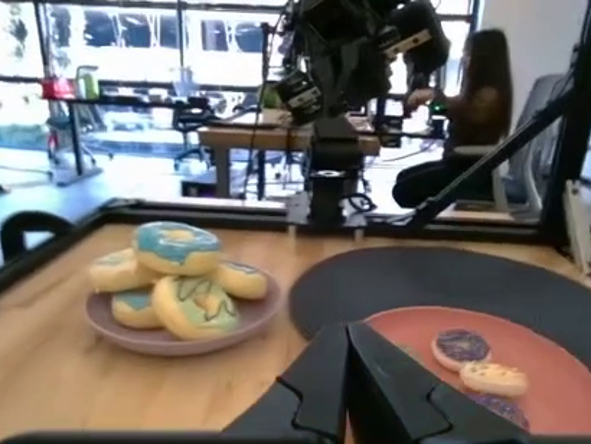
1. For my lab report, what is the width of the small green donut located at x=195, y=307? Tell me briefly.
The real-world width of the small green donut located at x=195, y=307 is close to 7.4 centimeters.
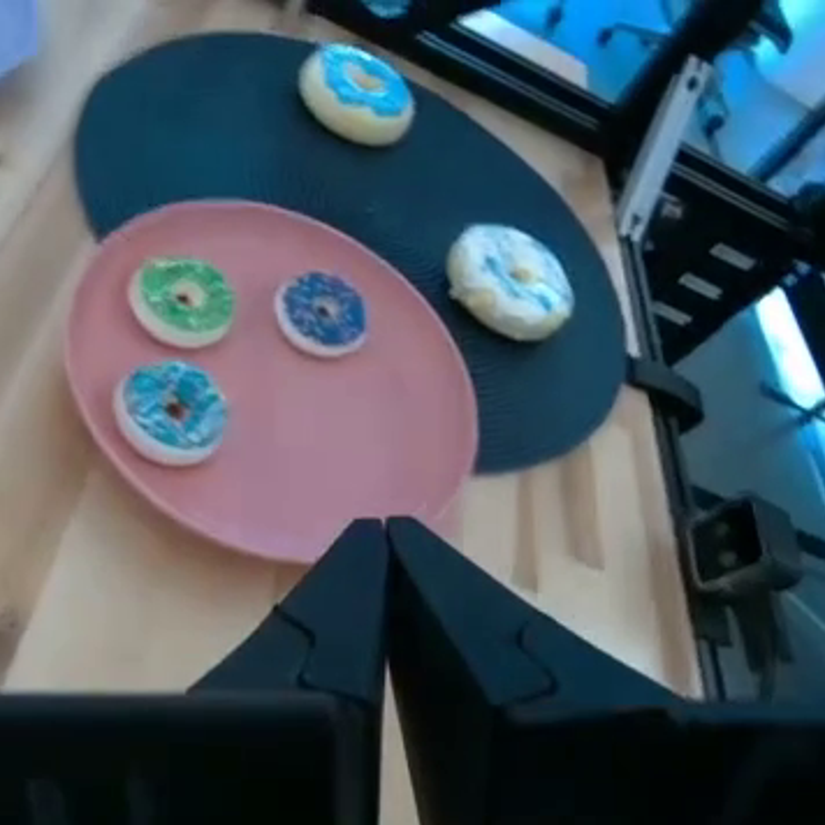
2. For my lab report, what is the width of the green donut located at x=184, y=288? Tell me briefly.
The real-world width of the green donut located at x=184, y=288 is close to 4.5 centimeters.
